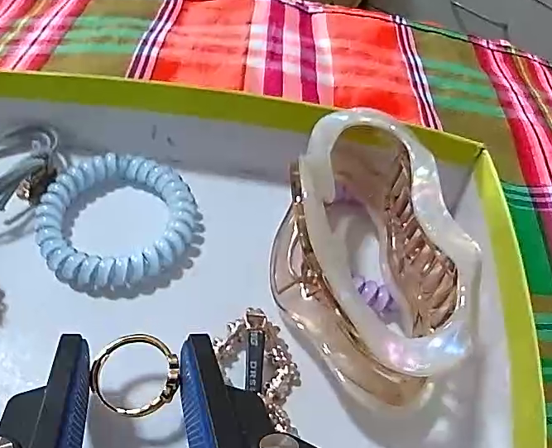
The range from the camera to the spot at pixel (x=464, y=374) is 14.8 cm.
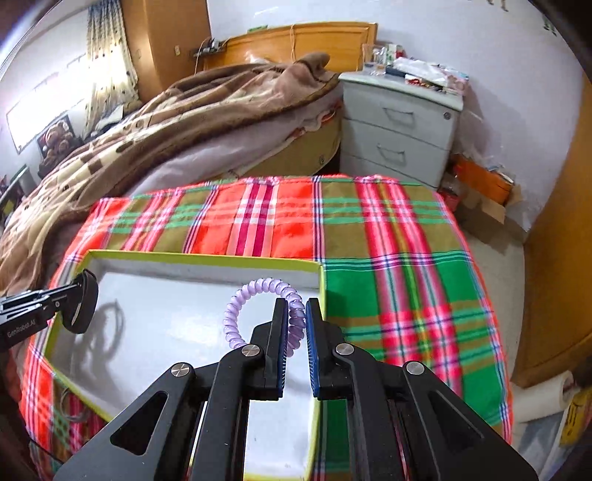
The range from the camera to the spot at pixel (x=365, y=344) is 15.2 cm.
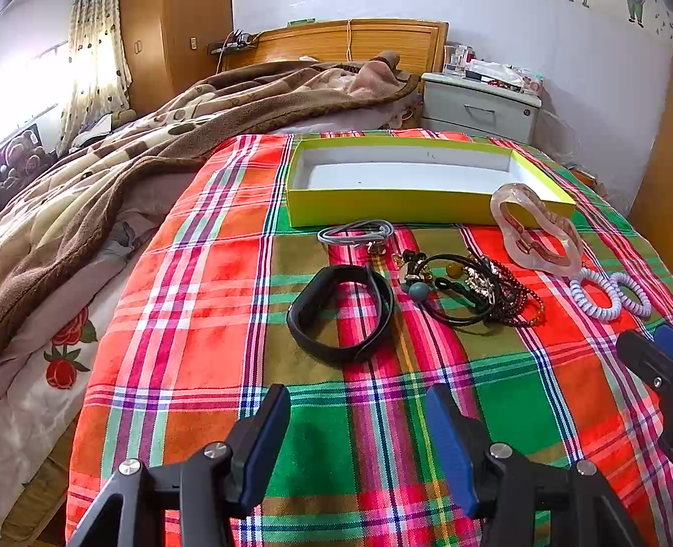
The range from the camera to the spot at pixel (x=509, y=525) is 4.0 cm.
